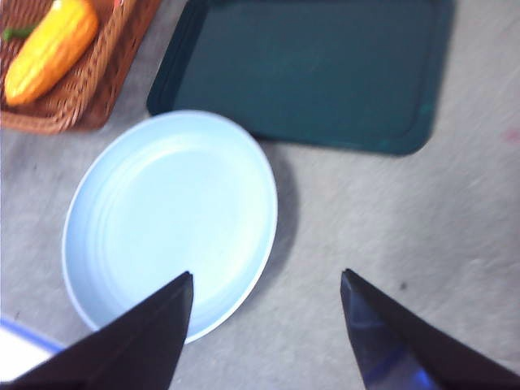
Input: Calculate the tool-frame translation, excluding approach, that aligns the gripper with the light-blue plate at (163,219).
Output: 9.2 cm left, then 6.8 cm down
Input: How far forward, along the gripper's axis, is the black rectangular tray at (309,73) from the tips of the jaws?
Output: About 23.7 cm
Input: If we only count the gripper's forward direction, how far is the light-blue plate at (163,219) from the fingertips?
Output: About 19.3 cm
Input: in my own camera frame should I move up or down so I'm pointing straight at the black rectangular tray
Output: Up
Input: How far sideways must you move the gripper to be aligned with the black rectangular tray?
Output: 3.7 cm right
